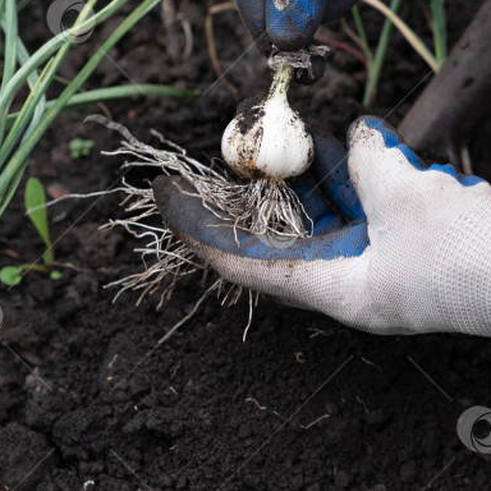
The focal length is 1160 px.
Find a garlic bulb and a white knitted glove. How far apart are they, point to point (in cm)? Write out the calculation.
Garlic bulb: at (269, 136), depth ≈ 49.0 cm
White knitted glove: at (411, 248), depth ≈ 45.6 cm
Gap in the image plane ≈ 7.3 cm
Depth gap = 49.0 - 45.6 = 3.4 cm
Distance = sqrt(gap in the image plane^2 + depth gap^2) = sqrt(7.3^2 + 3.4^2) = 8.1 cm
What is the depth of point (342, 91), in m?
0.603
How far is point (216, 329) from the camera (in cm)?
51.7
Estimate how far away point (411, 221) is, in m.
0.460
